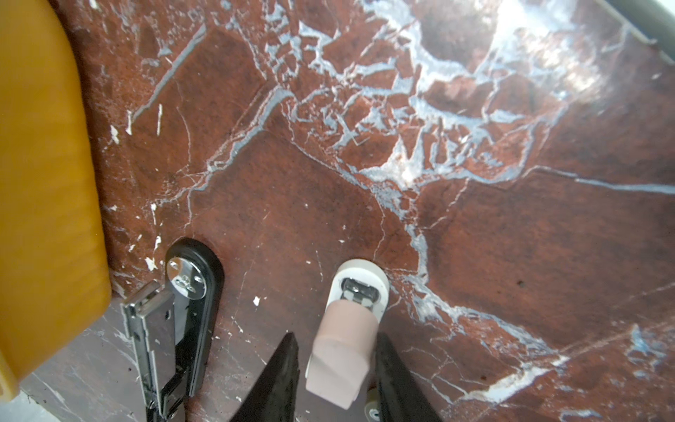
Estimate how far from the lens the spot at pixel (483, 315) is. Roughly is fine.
11 cm
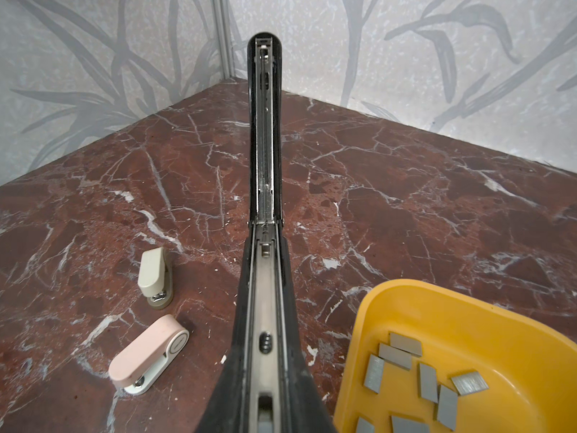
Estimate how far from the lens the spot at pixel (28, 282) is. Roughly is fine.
27 cm
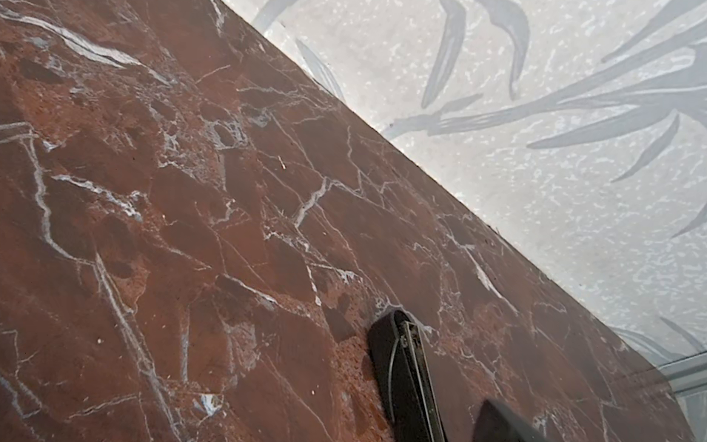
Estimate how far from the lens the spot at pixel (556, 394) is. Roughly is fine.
58 cm
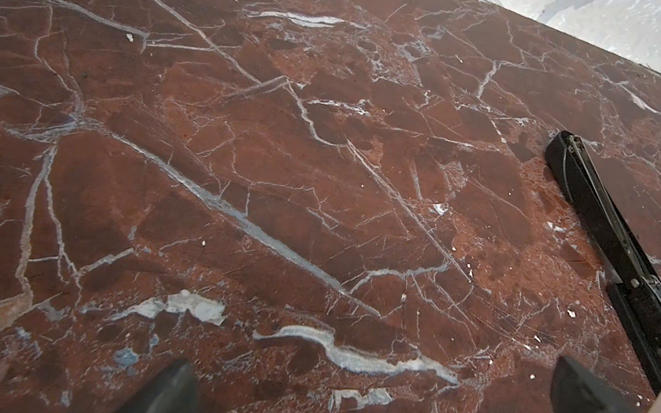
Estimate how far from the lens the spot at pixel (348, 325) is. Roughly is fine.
24 cm
